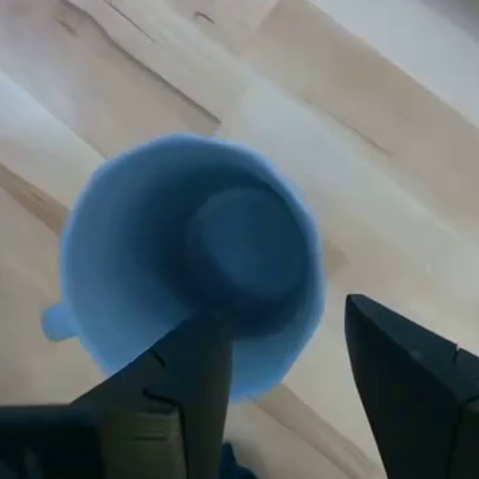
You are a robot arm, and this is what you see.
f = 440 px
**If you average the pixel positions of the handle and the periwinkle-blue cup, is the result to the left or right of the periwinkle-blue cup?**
left

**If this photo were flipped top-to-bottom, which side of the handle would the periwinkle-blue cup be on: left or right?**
right

